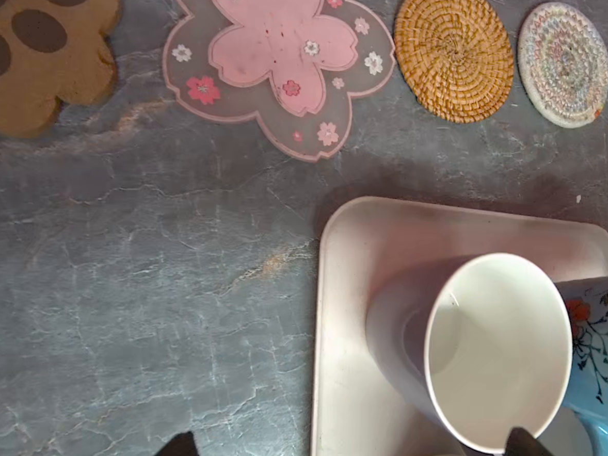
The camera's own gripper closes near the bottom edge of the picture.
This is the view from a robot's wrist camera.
To be in line with the beige rectangular tray at x=373, y=244, the fingertips should slide 1.9 cm to the right.
The beige rectangular tray at x=373, y=244 lies ahead of the gripper tips, along the gripper axis, by 15.6 cm.
